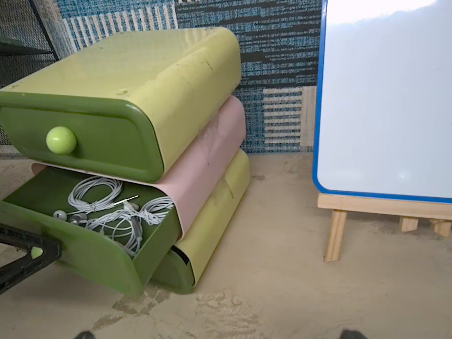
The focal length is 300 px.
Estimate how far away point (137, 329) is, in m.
0.334
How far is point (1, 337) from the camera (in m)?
0.348
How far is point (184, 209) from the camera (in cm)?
29.7
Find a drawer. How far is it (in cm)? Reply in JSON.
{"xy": [110, 113], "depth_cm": 23.9}
